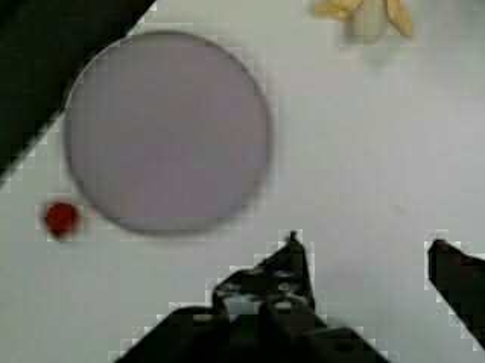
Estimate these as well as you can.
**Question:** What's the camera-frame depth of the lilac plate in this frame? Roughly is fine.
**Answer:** Roughly 48 centimeters.

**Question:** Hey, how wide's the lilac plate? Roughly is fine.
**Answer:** Roughly 21 centimeters.

